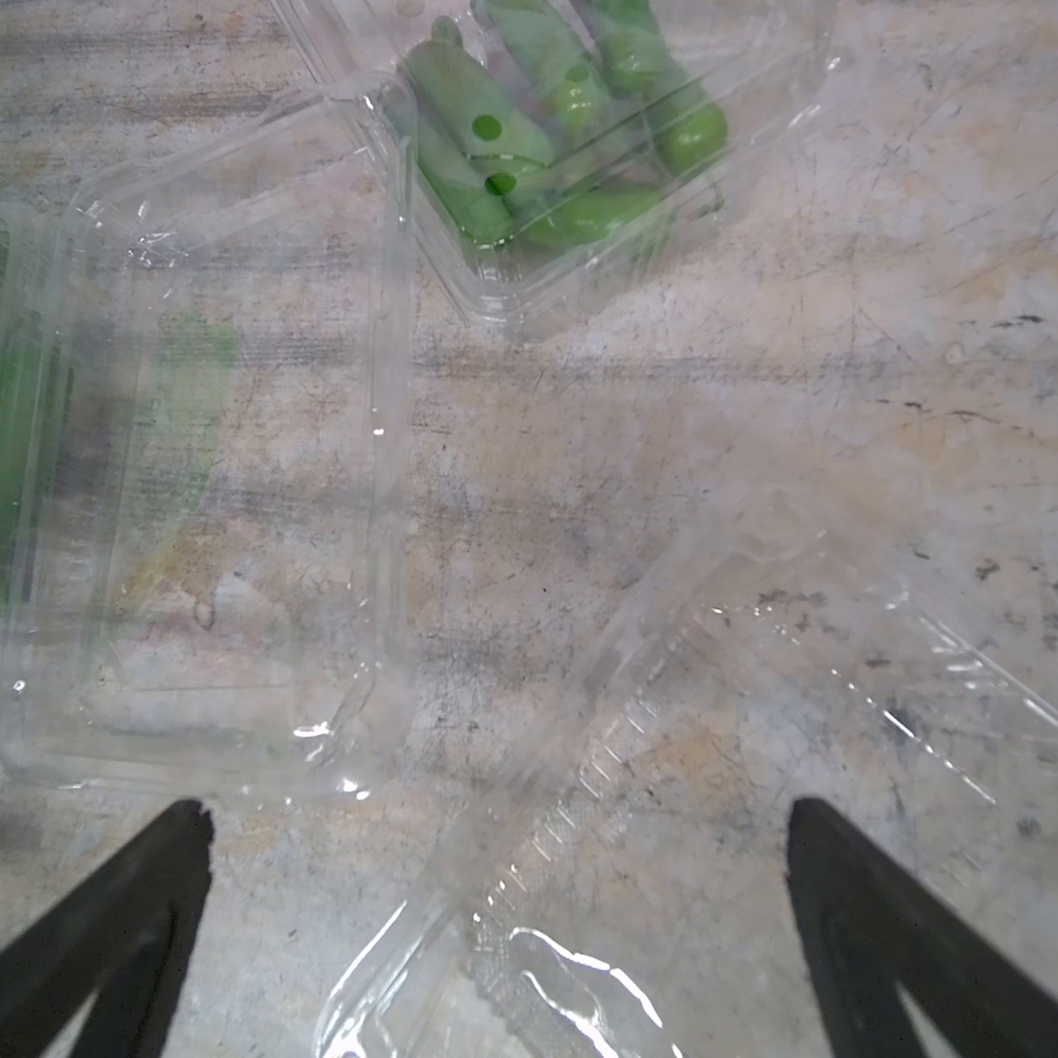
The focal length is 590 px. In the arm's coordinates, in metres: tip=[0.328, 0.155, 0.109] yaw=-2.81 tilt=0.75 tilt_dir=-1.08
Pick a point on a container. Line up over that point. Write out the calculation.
Container: pixel (201, 637)
Where the gripper would land: (544, 764)
Gap right in the image ≈ -0.125 m
Gap up in the image ≈ 0.038 m
Image right, in the arm's axes = (cos(yaw), sin(yaw)) = (cos(-2.81), sin(-2.81)) = (-0.946, -0.326)
Image up, in the arm's axes = (-sin(yaw), cos(yaw)) = (0.326, -0.946)
Move = gap right × image right + gap up × image up = -0.125 × (-0.946, -0.326) + 0.038 × (0.326, -0.946) = (0.131, 0.005) m
New position = tip + move = (0.328, 0.155) + (0.131, 0.005) = (0.459, 0.160) m
Length of the move = √(0.131² + 0.005²) = 0.131 m
Lined up before the move (within 0.02 m)? 0.131 ≥ 0.02, so no
